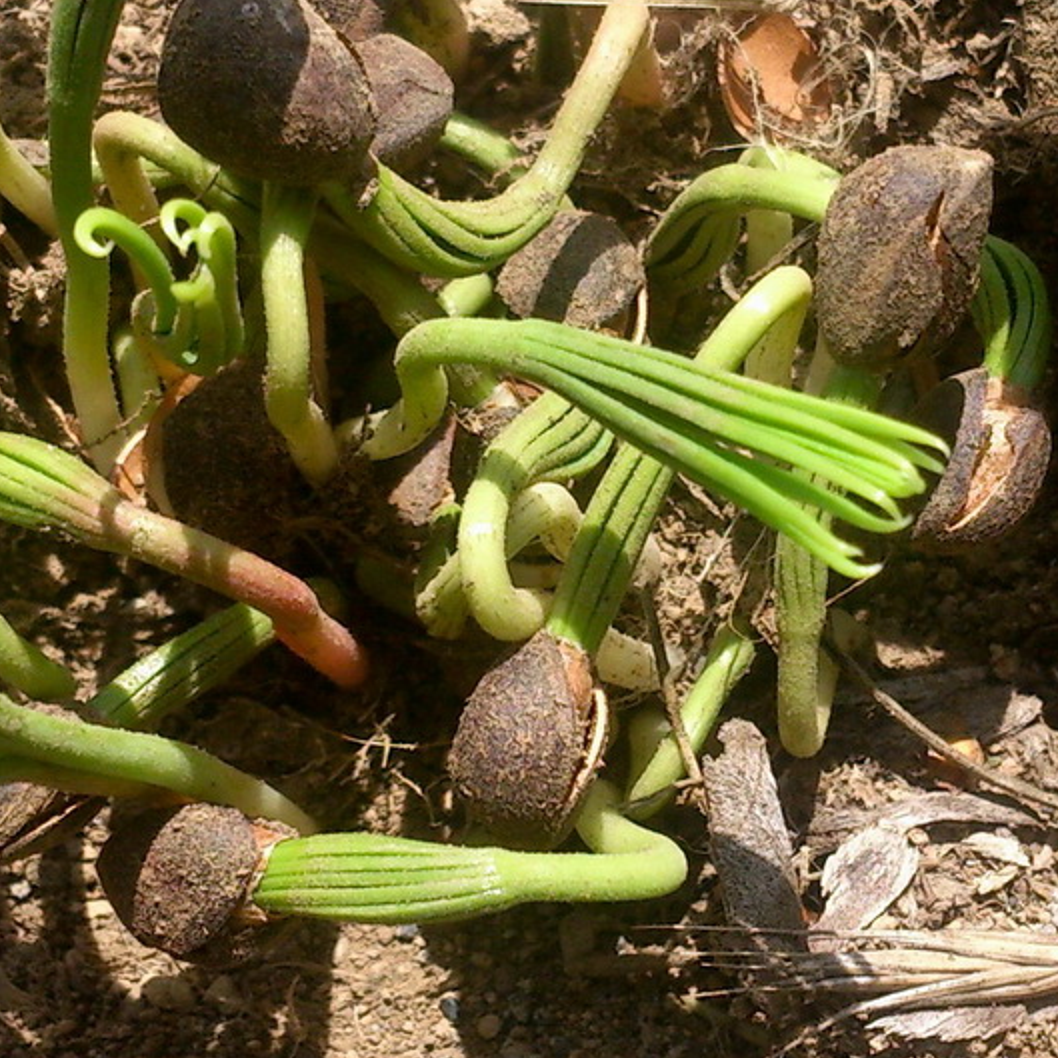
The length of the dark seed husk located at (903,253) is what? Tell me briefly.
Around 0.6 in long.
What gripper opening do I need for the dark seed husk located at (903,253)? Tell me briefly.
Roughly 0.4 in.
